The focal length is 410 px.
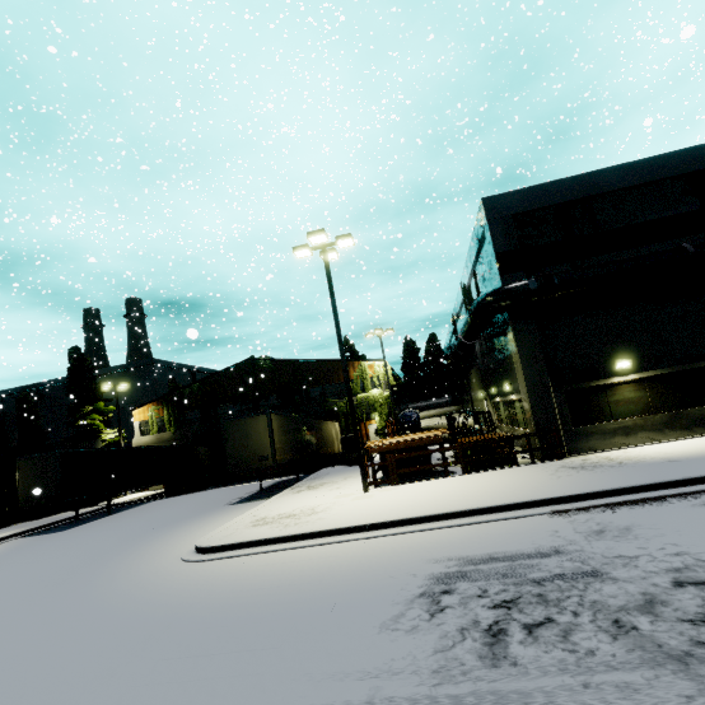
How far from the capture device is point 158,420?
1501 inches

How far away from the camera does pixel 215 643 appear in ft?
19.7

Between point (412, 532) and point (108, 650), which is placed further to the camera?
point (412, 532)

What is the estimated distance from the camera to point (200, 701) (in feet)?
15.3

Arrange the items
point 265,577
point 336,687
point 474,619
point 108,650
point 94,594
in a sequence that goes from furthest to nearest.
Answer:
point 94,594 → point 265,577 → point 108,650 → point 474,619 → point 336,687

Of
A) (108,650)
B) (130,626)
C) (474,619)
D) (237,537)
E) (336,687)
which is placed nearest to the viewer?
(336,687)

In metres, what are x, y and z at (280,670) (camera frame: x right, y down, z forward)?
(-0.91, 4.05, 4.99)

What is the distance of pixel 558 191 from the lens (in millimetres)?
16762

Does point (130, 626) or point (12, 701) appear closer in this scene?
point (12, 701)

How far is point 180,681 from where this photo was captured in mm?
5167

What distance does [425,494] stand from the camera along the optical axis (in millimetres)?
12676

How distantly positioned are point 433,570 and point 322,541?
3.80 m

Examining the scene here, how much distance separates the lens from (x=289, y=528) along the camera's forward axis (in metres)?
11.4

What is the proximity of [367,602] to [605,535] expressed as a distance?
4652mm

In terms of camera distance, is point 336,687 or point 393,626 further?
point 393,626

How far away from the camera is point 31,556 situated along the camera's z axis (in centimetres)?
1579

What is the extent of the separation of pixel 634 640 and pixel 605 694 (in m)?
1.01

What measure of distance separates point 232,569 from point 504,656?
7050 mm

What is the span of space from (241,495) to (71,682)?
57.1ft

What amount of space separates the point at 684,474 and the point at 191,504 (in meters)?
22.2

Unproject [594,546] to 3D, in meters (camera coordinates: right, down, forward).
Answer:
(4.31, 3.48, 6.94)

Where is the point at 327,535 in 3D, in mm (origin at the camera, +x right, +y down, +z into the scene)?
(-642, 4859, 10488)

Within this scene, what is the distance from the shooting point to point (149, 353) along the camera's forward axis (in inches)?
2558
